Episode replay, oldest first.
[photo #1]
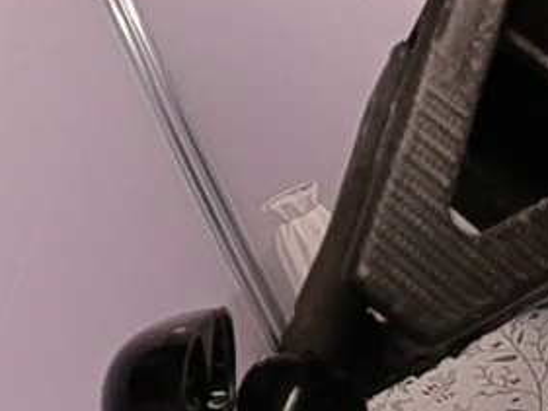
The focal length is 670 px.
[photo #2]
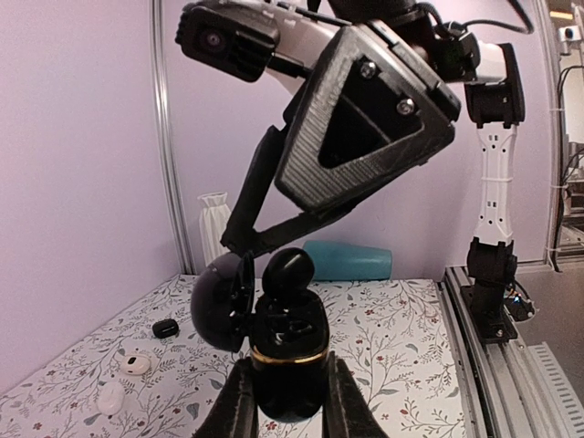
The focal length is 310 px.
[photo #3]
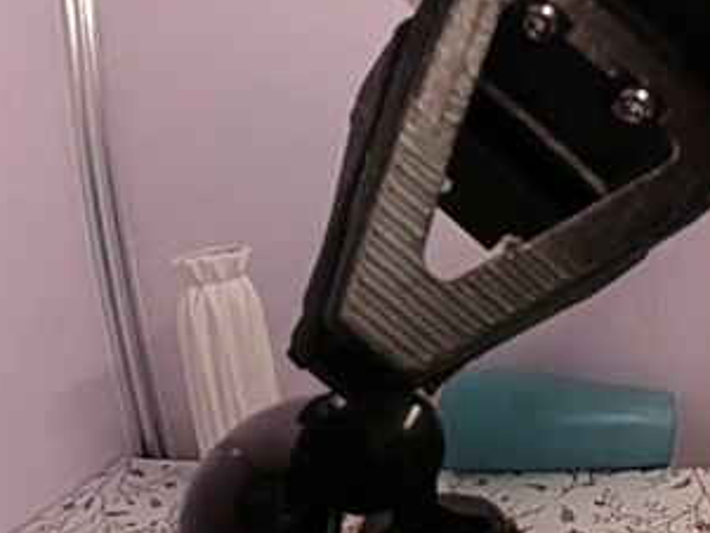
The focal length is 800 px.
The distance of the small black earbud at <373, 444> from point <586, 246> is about 5 centimeters.
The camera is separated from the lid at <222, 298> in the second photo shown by 7 centimeters.
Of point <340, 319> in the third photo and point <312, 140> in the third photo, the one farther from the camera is point <312, 140> in the third photo.
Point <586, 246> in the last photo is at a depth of 12 centimeters.
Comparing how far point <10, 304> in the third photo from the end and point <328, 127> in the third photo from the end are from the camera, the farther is point <328, 127> in the third photo from the end.
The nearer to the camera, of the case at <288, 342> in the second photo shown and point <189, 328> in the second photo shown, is the case at <288, 342> in the second photo shown.
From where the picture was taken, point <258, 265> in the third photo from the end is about 100 centimeters away.
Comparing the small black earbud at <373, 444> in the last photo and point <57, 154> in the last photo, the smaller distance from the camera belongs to the small black earbud at <373, 444> in the last photo.
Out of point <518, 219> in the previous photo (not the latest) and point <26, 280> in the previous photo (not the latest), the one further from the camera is point <518, 219> in the previous photo (not the latest).
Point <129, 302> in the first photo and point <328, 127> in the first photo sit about 34 centimeters from each other.
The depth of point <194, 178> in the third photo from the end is 97 centimeters.
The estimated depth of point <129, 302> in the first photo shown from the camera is 83 centimeters.
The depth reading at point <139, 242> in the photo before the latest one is 75 centimeters.
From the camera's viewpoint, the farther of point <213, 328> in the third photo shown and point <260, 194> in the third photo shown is point <260, 194> in the third photo shown.
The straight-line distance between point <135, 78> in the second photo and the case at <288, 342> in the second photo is 87 centimeters.
